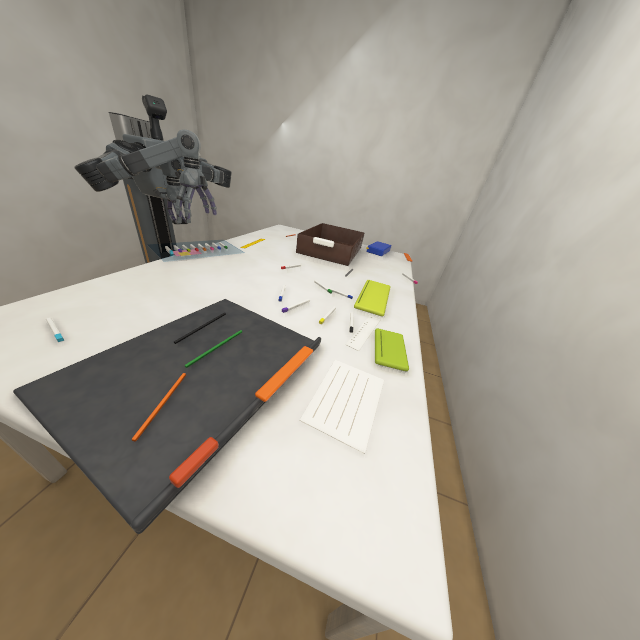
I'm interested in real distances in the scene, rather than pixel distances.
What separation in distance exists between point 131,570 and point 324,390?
95.1cm

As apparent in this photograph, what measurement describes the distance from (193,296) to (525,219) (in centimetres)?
185.2

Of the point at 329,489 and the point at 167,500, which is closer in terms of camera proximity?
the point at 167,500

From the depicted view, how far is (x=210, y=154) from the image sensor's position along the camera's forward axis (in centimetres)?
285.4

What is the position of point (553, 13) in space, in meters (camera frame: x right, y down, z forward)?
(1.698, -2.229, 1.647)

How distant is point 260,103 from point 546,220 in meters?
2.865

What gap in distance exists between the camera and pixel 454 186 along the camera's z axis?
7.496ft

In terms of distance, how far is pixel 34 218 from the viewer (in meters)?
1.715

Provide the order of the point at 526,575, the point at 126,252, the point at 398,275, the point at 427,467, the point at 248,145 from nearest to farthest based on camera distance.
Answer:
1. the point at 427,467
2. the point at 526,575
3. the point at 398,275
4. the point at 126,252
5. the point at 248,145

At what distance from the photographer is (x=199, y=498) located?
38.1cm

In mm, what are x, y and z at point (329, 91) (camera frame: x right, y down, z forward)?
(93, -2244, 2224)

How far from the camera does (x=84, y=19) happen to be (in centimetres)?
166.4

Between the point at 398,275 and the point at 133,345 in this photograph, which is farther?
the point at 398,275

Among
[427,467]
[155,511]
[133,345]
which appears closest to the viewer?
[155,511]

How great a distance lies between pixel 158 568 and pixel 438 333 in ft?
7.729

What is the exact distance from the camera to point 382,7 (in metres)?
1.872

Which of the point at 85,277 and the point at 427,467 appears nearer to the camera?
the point at 427,467

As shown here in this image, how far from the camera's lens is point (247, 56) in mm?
2284

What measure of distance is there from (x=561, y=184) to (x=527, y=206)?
241 millimetres

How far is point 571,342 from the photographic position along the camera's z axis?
32.49 inches

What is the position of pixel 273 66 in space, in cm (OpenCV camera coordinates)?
(-46.4, -253.1, 226.0)

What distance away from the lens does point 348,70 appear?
2.112 metres

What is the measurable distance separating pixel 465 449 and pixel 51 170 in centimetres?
343.2
